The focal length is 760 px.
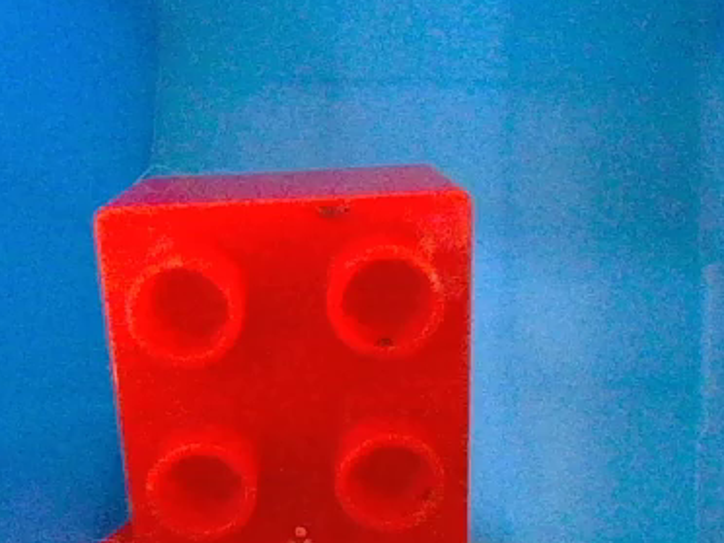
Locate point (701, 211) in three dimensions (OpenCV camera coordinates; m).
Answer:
(0.073, -0.013, 0.172)

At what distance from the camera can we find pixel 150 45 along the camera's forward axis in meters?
0.177

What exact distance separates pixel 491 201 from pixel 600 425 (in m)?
0.054

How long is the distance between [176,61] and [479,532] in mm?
128

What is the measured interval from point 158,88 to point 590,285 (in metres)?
0.109

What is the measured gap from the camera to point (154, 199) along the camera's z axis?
2.34 inches

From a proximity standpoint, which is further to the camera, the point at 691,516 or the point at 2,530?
the point at 691,516

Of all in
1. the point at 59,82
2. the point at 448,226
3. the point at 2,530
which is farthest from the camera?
the point at 59,82

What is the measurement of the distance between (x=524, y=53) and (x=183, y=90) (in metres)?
0.079

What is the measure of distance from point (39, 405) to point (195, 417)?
3.10 inches

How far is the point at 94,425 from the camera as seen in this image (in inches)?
5.82

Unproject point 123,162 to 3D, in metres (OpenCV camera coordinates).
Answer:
(-0.052, -0.024, 0.162)

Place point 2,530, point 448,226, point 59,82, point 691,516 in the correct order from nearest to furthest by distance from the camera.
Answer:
point 448,226 < point 2,530 < point 59,82 < point 691,516

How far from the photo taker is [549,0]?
17.9cm

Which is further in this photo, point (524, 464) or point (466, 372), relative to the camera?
point (524, 464)

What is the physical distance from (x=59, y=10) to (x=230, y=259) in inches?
3.96

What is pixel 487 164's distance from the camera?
175 millimetres

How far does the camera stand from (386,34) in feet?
0.587

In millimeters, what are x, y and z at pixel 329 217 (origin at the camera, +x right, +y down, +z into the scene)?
(-3, -4, 58)

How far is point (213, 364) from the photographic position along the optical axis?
0.197 ft

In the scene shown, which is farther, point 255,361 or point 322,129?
point 322,129

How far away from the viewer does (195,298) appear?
59 mm

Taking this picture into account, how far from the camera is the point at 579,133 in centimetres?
17.5
